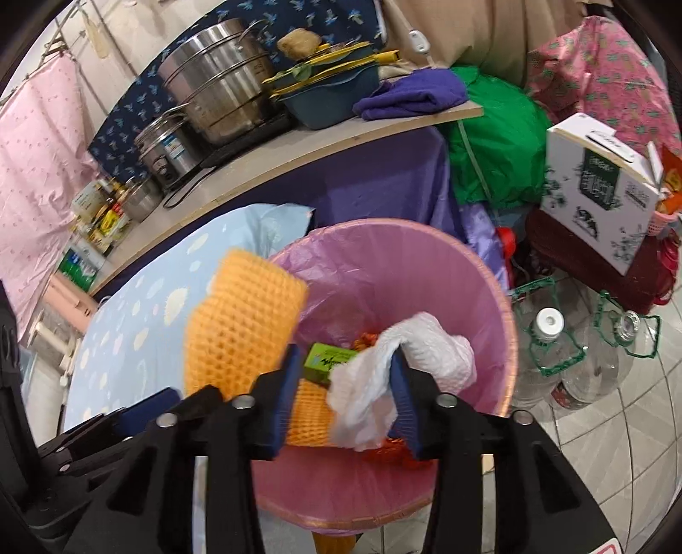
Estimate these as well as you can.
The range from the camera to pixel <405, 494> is 0.109 m.
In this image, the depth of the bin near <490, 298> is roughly 0.152 m.
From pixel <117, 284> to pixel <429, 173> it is 0.939 m.
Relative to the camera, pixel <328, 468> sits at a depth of 0.175 m.
